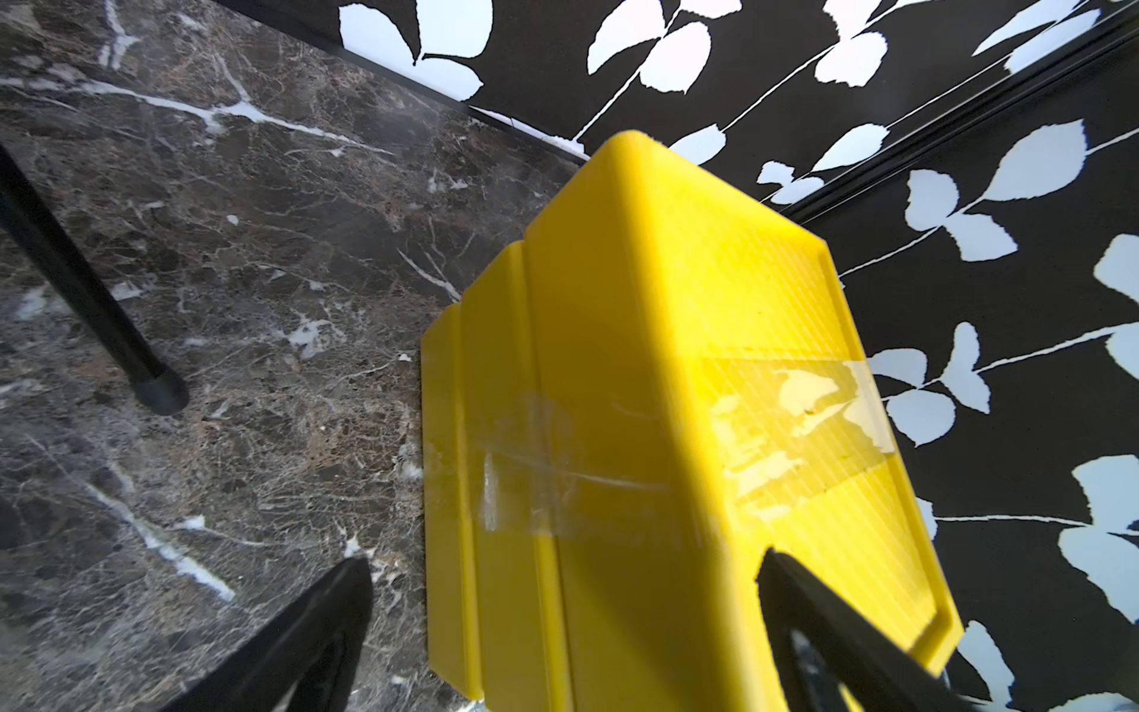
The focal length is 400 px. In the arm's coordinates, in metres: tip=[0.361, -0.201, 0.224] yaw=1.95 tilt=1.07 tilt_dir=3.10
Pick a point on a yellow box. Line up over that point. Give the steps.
Yellow box: pixel (666, 436)
Where the gripper would land: (358, 562)
Gap right in the picture ≈ 0.032 m
Gap up in the picture ≈ 0.032 m
Picture right, in the arm's axes = (cos(yaw), sin(yaw)) = (cos(1.95), sin(1.95)) = (-0.370, 0.929)
Picture up, in the arm's axes = (-sin(yaw), cos(yaw)) = (-0.929, -0.370)
Move = gap right × picture right + gap up × picture up = 0.032 × (-0.370, 0.929) + 0.032 × (-0.929, -0.370) = (-0.042, 0.018) m
New position = tip + move = (0.361, -0.201) + (-0.042, 0.018) = (0.319, -0.183) m
Length of the move = √((-0.042)² + 0.018²) = 0.046 m
Lined up to begin with (within 0.02 m)? 0.046 ≥ 0.02, so no
